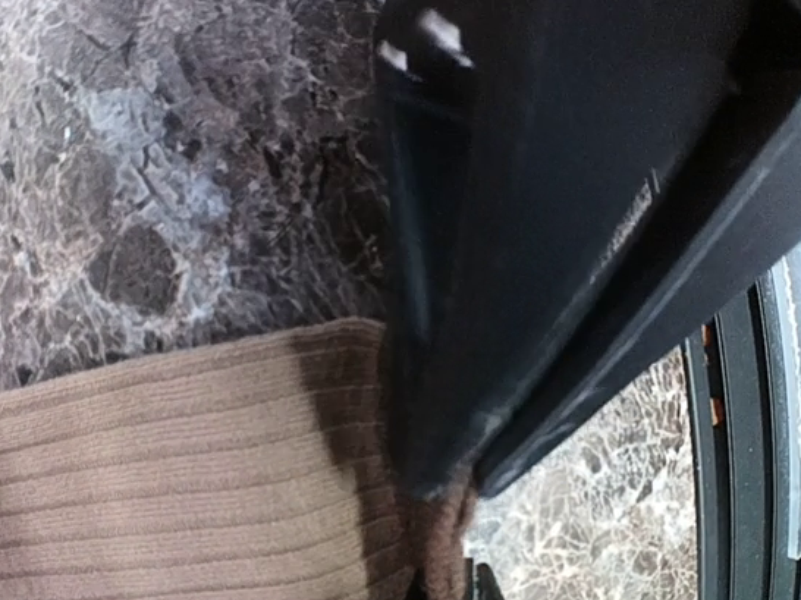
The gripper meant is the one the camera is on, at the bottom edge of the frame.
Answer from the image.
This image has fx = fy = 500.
The lateral move that lines the hand up with the ribbed fabric at column 192, row 503 is 4.6 centimetres to the left.
In the end effector frame, the vertical misalignment between the approach axis and the ribbed fabric at column 192, row 503 is 2.6 centimetres up.
